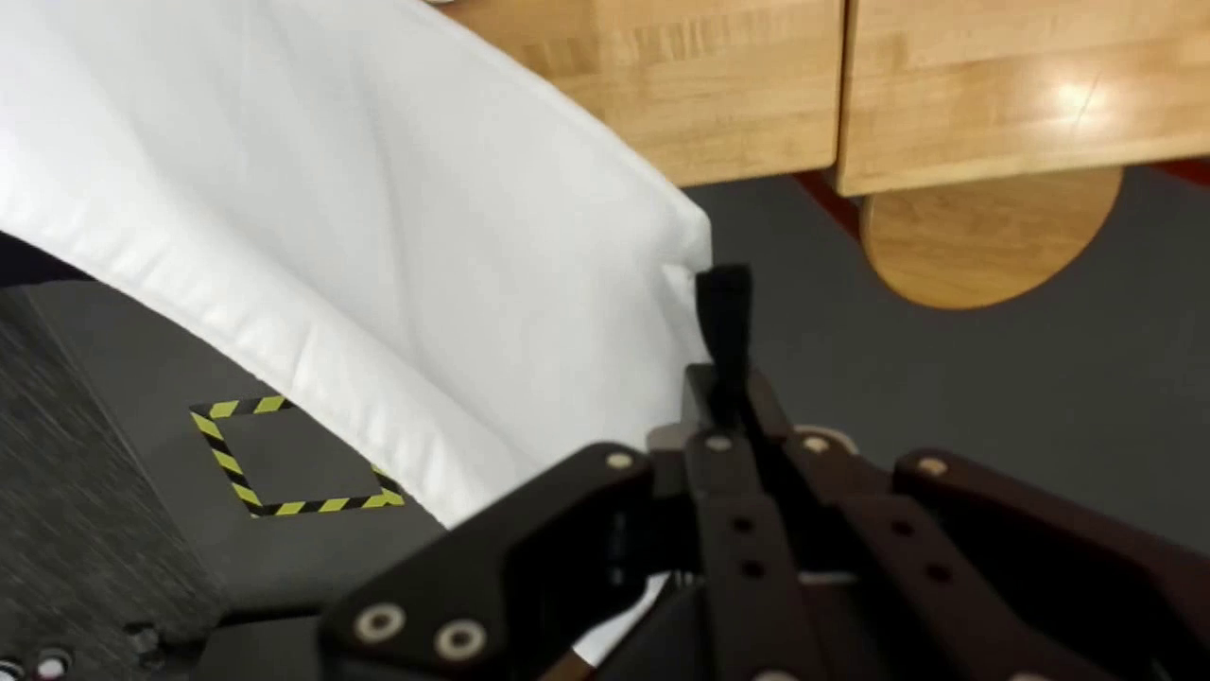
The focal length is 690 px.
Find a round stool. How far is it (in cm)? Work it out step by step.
Location: (983, 250)
Endpoints: (867, 258), (1098, 230)
Size in pixels = sqrt((1098 - 867)^2 + (258 - 230)^2) = 233 px
Actual size ≈ 31.3 cm
Depth = focal length * actual size / size in pixels = 690 * 31.3 / 233 = 92.7 cm
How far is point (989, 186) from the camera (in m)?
0.896
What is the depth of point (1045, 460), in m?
2.017
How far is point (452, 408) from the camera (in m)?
0.201
